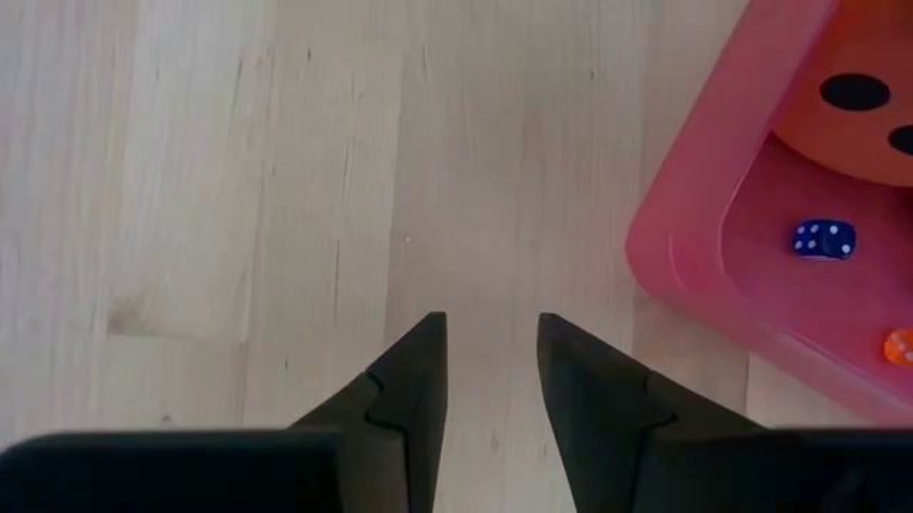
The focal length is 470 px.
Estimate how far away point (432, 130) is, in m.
0.17
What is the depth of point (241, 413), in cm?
16.0
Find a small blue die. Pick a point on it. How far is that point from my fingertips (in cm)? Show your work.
Where the fingertips would meet: pixel (499, 334), depth ≈ 10.9 cm
Small blue die: pixel (825, 238), depth ≈ 17.1 cm
Forward = object depth − fingertip depth = 17.1 − 10.9 = 6.2 cm
Right of the fingertips ≈ 12.8 cm
Down from the fingertips ≈ -2.5 cm
Distance = √(forward² + right² + down²) = √(6.2² + 12.8² + (-2.5)²) = 14.4 cm
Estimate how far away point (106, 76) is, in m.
0.16
